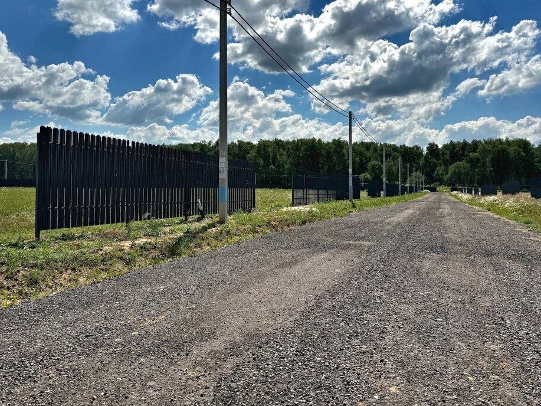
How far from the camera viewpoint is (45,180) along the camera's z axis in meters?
8.05

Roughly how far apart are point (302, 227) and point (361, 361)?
10.1 metres

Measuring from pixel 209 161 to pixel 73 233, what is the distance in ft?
20.8

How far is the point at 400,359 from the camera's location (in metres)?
2.91

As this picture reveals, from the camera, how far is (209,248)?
8490 mm

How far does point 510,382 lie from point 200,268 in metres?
4.68

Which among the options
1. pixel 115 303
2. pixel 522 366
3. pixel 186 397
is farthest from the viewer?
pixel 115 303

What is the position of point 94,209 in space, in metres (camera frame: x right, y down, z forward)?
(-4.54, 0.18, 9.30)

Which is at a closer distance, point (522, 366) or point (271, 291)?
point (522, 366)

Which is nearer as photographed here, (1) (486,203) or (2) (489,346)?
(2) (489,346)

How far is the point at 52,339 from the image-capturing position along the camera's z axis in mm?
3316

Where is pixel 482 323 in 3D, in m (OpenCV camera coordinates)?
(2.17, 1.23, 3.72)

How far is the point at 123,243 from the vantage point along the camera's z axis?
792cm

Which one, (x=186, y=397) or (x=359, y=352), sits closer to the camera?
(x=186, y=397)

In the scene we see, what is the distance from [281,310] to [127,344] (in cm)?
166

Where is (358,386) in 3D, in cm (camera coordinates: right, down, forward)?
(61, 128, 252)

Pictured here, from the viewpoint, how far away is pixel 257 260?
22.7 ft

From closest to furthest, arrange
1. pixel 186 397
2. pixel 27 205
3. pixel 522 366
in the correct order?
pixel 186 397
pixel 522 366
pixel 27 205

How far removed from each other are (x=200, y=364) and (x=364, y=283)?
3.01m

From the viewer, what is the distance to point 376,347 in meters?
3.12

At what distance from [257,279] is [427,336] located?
270 cm

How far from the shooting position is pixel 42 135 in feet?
26.2

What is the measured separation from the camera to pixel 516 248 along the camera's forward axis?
336 inches
